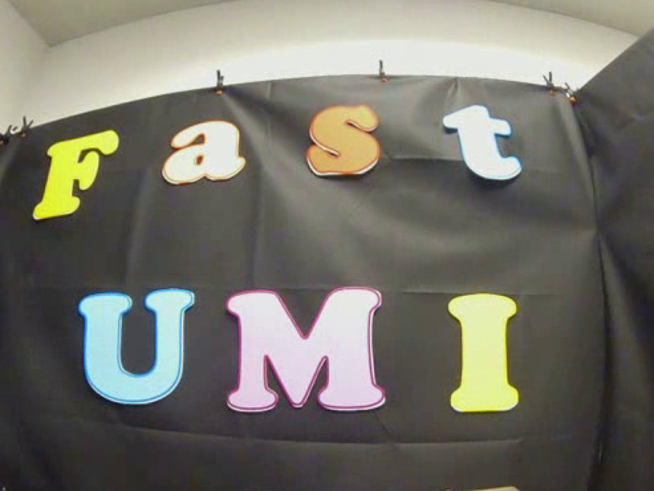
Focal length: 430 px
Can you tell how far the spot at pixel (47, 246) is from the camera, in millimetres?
1105 mm
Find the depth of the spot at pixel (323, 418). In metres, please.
0.857 m
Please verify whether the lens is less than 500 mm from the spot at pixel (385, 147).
nope
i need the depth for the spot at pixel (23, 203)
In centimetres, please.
119.0 cm
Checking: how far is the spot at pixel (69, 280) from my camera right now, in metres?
1.049 m
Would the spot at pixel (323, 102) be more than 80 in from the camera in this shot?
nope
